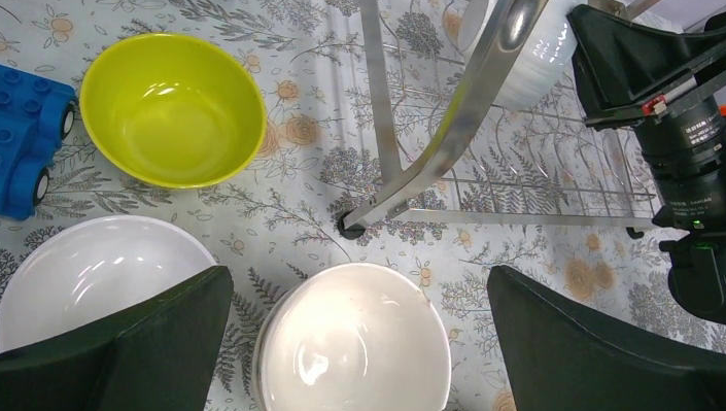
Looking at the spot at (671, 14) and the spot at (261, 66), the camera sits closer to the spot at (261, 66).
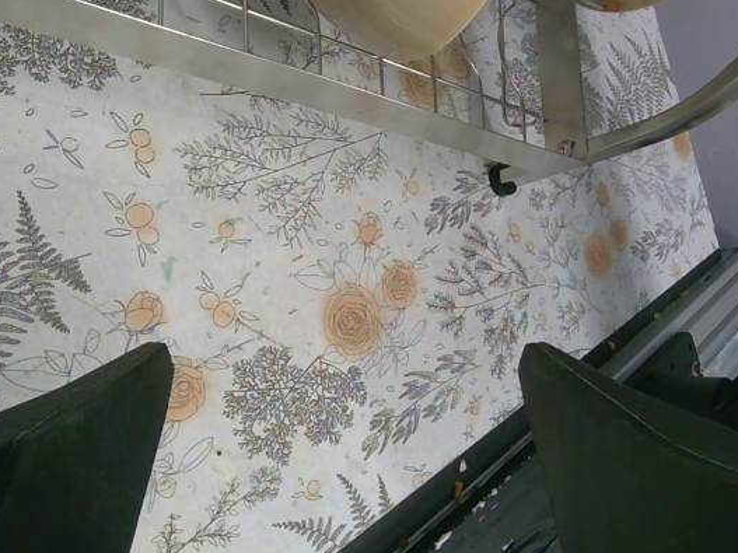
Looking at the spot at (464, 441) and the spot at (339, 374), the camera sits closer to the spot at (339, 374).
